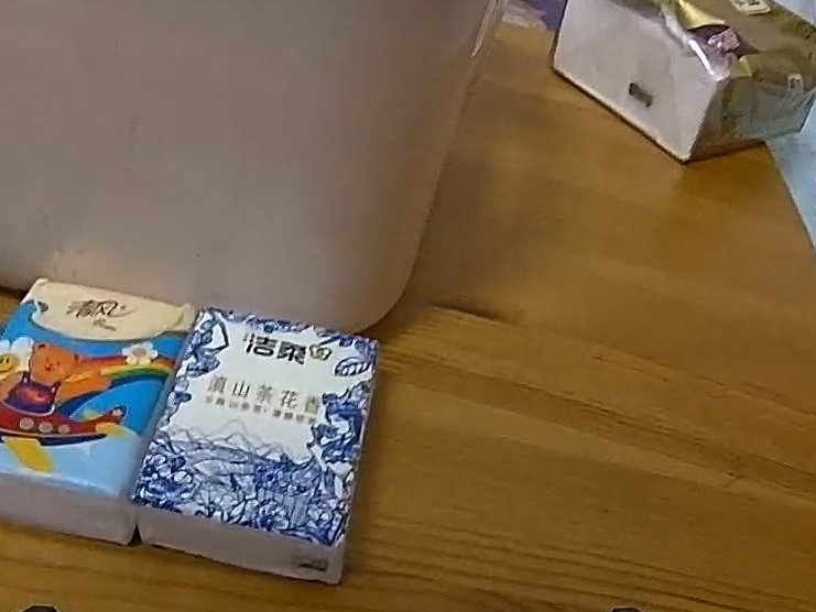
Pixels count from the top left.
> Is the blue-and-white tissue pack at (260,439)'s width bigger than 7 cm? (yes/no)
No
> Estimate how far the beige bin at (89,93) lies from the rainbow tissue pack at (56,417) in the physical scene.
Approx. 7.4 cm
